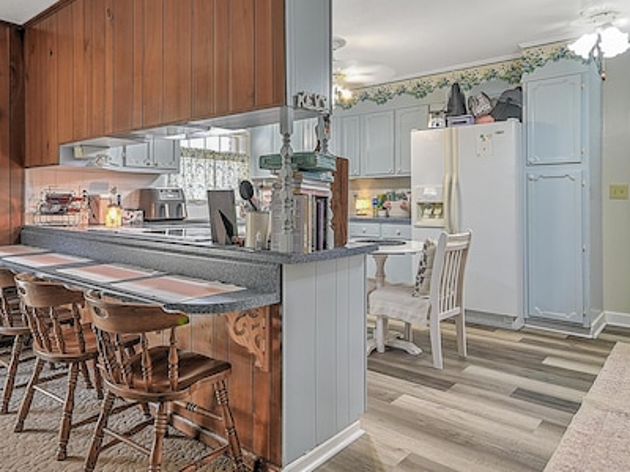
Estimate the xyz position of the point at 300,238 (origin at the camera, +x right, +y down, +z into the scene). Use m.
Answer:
(-0.07, 0.01, 2.02)

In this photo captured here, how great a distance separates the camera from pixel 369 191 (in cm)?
615

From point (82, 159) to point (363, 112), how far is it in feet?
11.2

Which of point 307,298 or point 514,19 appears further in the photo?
point 514,19

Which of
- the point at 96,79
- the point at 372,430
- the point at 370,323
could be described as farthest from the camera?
the point at 370,323

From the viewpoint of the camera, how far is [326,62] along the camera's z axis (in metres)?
2.19

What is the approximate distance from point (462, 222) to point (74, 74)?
347 cm

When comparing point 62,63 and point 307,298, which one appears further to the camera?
point 62,63

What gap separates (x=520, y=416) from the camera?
276 centimetres

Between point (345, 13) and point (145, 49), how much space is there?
63.5 inches

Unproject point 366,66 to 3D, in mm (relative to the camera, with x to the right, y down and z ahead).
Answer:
(508, -1727, 4959)

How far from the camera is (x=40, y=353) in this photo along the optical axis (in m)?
2.22

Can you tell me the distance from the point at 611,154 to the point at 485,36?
1.56m

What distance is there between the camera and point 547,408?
2.88 meters

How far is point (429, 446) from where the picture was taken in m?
2.41

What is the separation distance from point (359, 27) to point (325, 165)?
2.26 m

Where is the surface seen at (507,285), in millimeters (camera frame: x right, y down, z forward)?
(1649, 414, 4462)

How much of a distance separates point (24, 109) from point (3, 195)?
0.70 metres

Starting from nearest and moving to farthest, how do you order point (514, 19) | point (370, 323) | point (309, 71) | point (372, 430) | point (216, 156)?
point (309, 71), point (372, 430), point (514, 19), point (370, 323), point (216, 156)

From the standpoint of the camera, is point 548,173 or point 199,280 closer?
point 199,280

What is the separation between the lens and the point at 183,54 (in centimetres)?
242

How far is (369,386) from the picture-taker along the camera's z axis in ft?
10.2

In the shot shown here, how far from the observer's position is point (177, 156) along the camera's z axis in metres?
4.56
